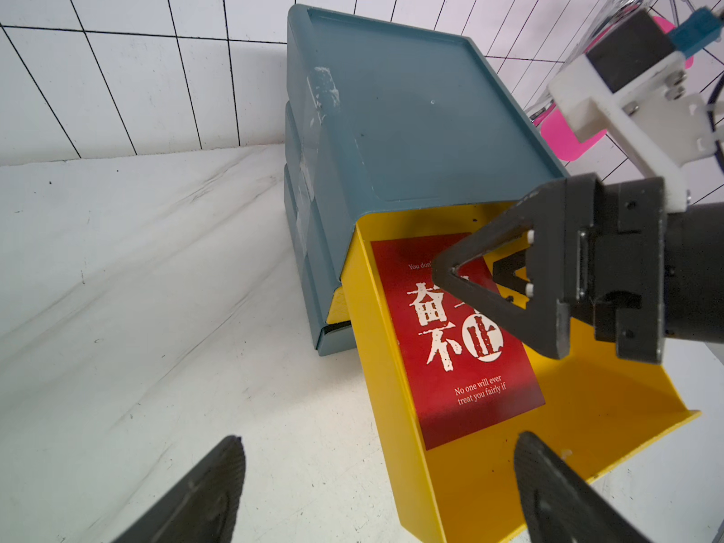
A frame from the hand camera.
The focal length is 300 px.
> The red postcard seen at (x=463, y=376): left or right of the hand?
right
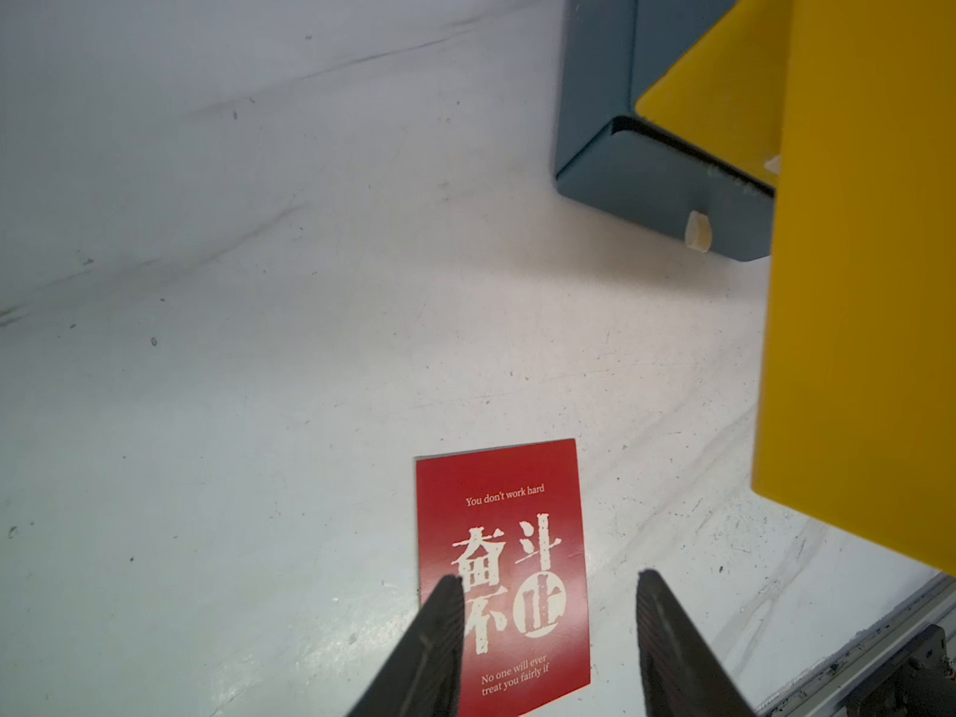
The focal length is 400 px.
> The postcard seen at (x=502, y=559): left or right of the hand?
left
